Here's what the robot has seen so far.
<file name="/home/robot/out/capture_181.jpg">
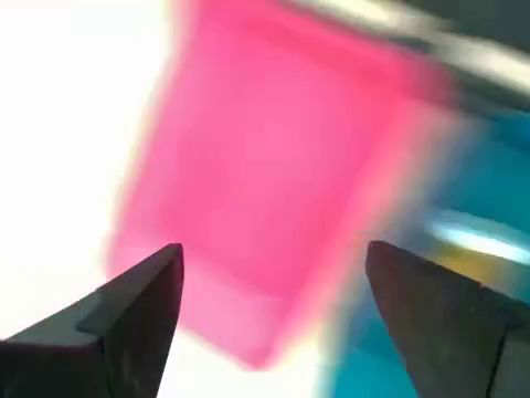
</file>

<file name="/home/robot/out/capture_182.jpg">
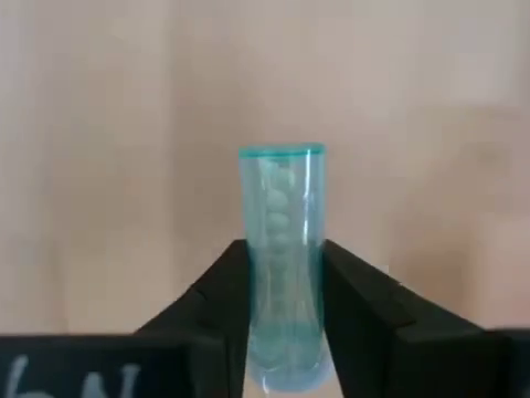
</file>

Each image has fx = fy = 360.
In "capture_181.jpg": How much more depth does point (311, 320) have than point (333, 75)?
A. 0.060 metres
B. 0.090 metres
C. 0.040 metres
C
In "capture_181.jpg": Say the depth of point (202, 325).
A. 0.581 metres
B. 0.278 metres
B
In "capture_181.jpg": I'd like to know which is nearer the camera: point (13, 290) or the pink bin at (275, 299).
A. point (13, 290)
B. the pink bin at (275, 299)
B
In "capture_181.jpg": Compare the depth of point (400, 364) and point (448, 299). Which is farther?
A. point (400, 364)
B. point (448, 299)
A
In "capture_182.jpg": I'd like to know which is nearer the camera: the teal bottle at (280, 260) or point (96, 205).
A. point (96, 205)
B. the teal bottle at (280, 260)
B
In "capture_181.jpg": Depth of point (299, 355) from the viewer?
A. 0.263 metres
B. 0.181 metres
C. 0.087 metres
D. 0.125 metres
A
